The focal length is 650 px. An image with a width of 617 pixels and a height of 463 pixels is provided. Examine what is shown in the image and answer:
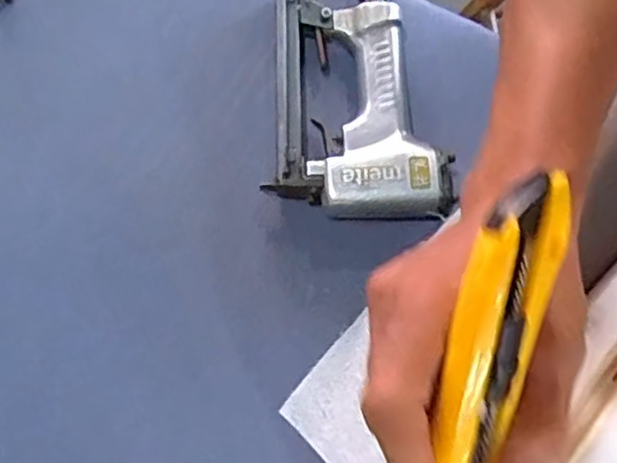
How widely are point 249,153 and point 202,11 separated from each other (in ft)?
0.44

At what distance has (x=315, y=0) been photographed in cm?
51.3

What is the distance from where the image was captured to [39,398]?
0.45 metres

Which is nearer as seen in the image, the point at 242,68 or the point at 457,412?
the point at 457,412

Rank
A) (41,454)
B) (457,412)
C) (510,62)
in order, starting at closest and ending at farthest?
(457,412) < (510,62) < (41,454)

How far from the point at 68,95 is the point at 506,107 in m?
0.34

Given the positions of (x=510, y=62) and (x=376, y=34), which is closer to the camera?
(x=510, y=62)

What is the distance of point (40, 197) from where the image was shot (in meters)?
0.48

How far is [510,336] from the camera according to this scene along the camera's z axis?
0.754 ft

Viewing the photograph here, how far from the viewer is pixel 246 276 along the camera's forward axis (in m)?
0.48

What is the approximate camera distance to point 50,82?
1.645ft

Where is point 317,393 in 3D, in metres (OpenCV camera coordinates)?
(0.004, 0.086, 0.353)

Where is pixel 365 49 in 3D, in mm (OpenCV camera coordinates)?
(43, -141, 502)

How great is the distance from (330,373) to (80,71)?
323 mm

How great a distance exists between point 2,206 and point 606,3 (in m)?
0.41

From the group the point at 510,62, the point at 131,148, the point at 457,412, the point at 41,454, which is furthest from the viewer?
the point at 131,148

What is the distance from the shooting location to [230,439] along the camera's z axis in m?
0.45

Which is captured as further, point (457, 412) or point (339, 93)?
point (339, 93)

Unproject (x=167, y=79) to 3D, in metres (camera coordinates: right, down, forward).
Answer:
(-0.114, -0.123, 0.511)

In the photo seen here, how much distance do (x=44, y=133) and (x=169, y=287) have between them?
15.9cm

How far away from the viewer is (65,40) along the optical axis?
51.0 centimetres

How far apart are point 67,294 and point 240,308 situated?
129 millimetres

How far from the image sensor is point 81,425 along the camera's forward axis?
0.45m
